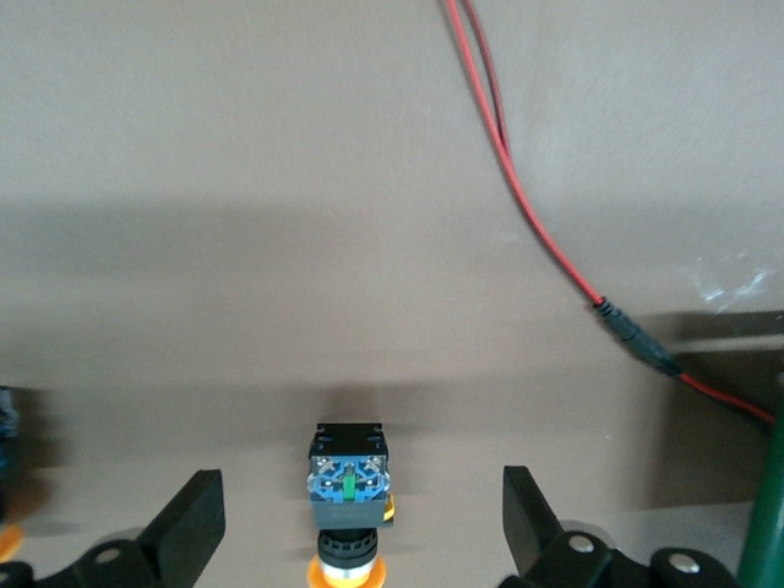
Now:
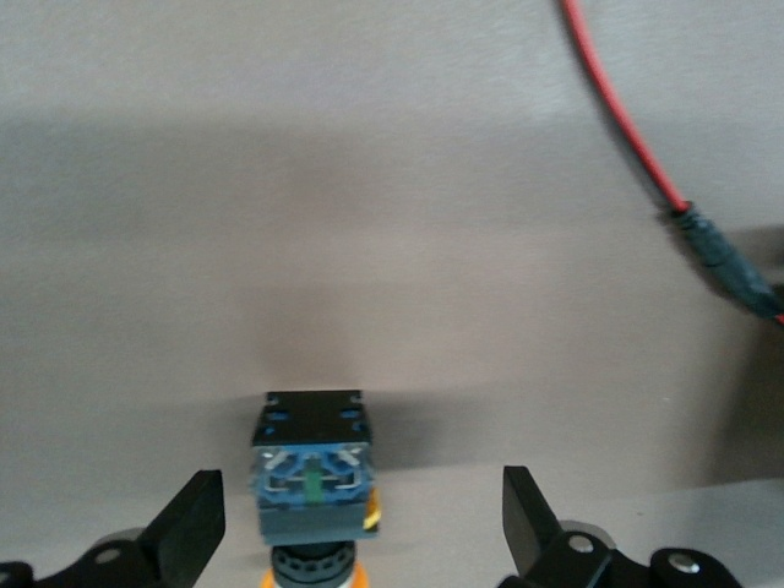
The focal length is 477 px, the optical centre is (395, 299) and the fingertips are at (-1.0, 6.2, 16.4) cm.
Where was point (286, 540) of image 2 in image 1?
[330, 525]
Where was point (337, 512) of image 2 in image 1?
[365, 505]
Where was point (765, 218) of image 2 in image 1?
[663, 307]
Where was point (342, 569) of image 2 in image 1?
[367, 550]
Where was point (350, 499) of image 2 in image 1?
[374, 496]
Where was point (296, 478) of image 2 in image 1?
[338, 480]
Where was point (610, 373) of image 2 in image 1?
[562, 415]
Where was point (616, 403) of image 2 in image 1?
[569, 438]
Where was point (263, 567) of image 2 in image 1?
[312, 556]
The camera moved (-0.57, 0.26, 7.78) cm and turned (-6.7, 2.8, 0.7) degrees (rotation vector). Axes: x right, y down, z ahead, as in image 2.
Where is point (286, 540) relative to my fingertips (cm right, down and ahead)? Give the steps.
Same point in image 1: (330, 525)
Lens distortion: small
Corrected for the turn = (330, 525) rotated by (6.7, -2.8, -0.7) degrees = (312, 462)
Parallax in y = 462 − 540 = -78 px
Pixels from centre = 462 − 299 = 163 px
Depth = (focal length × move down − pixels from centre × move ahead) ÷ parallax = (477 × 0.26 − 163 × 7.78) ÷ (-78) = (124.02 − 1268.14) ÷ (-78) = -1144.12 ÷ (-78) = 14.7 cm
Right of the camera = (x − centre x) × depth ÷ focal length = (286 − 395) × 14.7 ÷ 477 = -3.4 cm
Down from the camera = (y − centre y) × depth ÷ focal length = (540 − 299) × 14.7 ÷ 477 = 7.4 cm
From the fingertips = (right, down, depth) − fingertips = (-3.4, 7.4, 14.7) − (-1.0, 6.2, 16.4) = (-2.4, 1.2, -1.7) cm
If I closed now, would that point be between the fingertips? maybe
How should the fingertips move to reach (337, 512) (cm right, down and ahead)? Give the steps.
Same point in image 1: (365, 505)
Lens distortion: small
Corrected for the turn = (365, 505) rotated by (6.7, -2.8, -0.7) degrees = (345, 443)
Parallax in y = 443 − 512 = -69 px
Pixels from centre = 443 − 299 = 144 px
Depth = (focal length × move down − pixels from centre × move ahead) ÷ parallax = (477 × 0.26 − 144 × 7.78) ÷ (-69) = (124.02 − 1120.32) ÷ (-69) = -996.3 ÷ (-69) = 14.4 cm
Right of the camera = (x − centre x) × depth ÷ focal length = (337 − 395) × 14.4 ÷ 477 = -1.8 cm
Down from the camera = (y − centre y) × depth ÷ focal length = (512 − 299) × 14.4 ÷ 477 = 6.4 cm
From the fingertips = (right, down, depth) − fingertips = (-1.8, 6.4, 14.4) − (-1.0, 6.2, 16.4) = (-0.8, 0.2, -2.0) cm
If I closed now, would that point be between the fingertips? yes
